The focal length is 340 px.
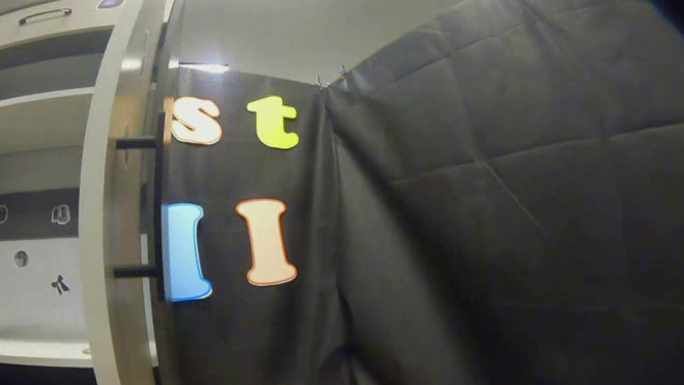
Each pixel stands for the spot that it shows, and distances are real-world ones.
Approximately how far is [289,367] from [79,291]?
2.330 feet

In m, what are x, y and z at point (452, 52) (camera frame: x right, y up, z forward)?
(0.337, 0.474, 0.840)

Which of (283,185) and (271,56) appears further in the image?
(271,56)

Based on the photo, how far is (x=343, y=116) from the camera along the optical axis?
126.6 cm

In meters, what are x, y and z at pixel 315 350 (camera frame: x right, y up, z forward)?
(-0.072, -0.595, 0.967)

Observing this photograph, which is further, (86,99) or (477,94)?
(477,94)

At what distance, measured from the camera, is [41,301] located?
0.46 meters

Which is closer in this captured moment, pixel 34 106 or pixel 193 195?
pixel 34 106

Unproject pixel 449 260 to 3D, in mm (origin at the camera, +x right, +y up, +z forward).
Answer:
(286, -187, 807)

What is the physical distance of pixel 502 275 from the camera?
26.71 inches

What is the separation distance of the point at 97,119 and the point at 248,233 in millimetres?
839

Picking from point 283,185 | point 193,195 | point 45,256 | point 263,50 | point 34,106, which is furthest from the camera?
point 263,50

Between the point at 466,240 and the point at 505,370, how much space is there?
37.5 cm

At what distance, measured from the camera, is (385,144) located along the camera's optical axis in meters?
1.05

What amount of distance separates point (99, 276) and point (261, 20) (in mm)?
1806

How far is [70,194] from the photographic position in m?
0.56

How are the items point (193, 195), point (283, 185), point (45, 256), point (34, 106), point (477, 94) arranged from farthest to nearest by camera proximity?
1. point (283, 185)
2. point (193, 195)
3. point (477, 94)
4. point (45, 256)
5. point (34, 106)

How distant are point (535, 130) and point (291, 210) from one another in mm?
800

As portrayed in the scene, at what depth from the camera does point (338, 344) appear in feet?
3.22

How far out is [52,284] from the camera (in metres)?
0.49

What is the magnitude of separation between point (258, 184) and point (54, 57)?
0.76m

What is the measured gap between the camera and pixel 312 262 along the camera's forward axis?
3.525ft

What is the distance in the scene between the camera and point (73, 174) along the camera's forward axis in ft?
1.90
